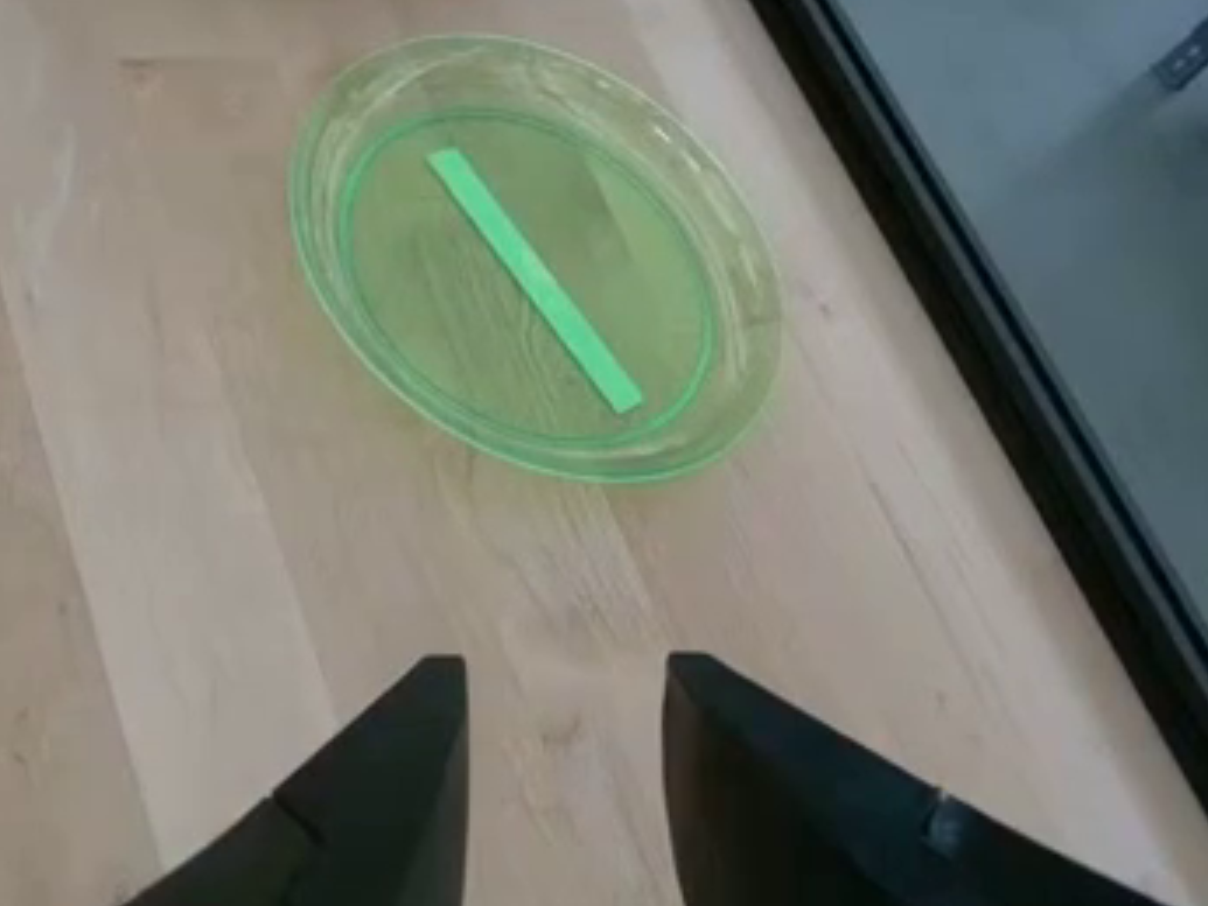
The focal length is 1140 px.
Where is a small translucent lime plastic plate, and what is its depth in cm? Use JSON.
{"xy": [533, 257], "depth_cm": 34.2}
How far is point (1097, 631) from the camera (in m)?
0.36
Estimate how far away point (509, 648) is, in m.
0.28
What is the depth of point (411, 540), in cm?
28.7
